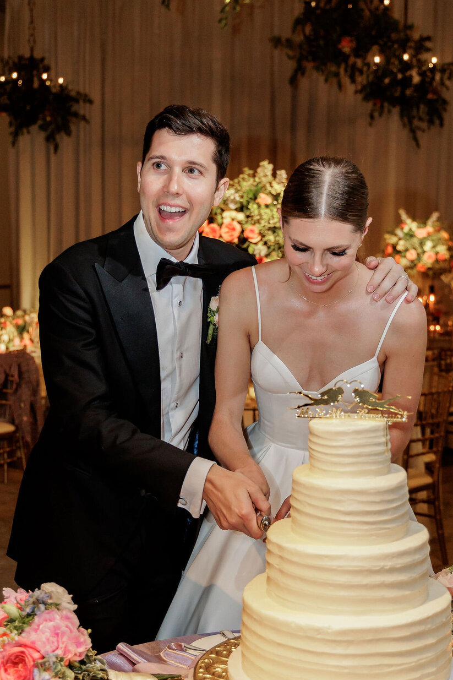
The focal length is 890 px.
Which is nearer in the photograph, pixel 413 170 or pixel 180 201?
pixel 180 201

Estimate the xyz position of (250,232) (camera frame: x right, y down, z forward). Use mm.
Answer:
(133, -599, 5022)

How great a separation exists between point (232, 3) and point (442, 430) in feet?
9.93

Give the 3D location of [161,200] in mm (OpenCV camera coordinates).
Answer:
(-156, -334, 2155)

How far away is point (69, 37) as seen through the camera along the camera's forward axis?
41.8 ft

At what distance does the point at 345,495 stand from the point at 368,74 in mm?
9366

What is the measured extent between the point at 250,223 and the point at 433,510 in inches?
94.2

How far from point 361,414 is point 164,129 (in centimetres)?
103

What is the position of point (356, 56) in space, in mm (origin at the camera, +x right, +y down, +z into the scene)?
(1396, -3021, 9685)

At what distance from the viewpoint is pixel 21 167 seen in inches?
517

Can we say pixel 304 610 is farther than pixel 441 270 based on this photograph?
No

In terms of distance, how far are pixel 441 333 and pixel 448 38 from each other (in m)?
4.27

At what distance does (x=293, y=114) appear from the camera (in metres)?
12.1

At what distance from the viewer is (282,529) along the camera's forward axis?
4.41 feet

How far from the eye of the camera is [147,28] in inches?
493

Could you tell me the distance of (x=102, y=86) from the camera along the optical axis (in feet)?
41.7

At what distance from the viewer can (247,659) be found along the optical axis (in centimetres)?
132

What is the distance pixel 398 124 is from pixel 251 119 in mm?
1985

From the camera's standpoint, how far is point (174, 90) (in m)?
12.5

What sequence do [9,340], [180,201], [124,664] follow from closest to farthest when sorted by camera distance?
[124,664]
[180,201]
[9,340]

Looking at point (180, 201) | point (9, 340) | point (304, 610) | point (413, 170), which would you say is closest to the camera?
point (304, 610)

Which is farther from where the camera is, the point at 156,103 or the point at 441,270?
the point at 156,103

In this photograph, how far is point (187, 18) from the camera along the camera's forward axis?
12356 millimetres
